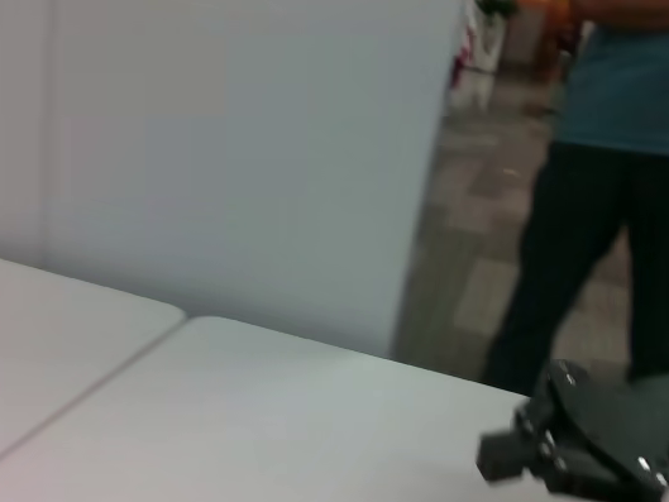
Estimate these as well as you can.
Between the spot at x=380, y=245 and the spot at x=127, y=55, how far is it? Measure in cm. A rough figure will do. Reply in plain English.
Estimated: 31 centimeters.
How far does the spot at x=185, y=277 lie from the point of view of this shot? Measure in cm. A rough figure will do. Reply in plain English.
I'd estimate 80 centimeters.
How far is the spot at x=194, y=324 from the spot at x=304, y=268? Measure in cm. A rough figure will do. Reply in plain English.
I get 12 centimeters.
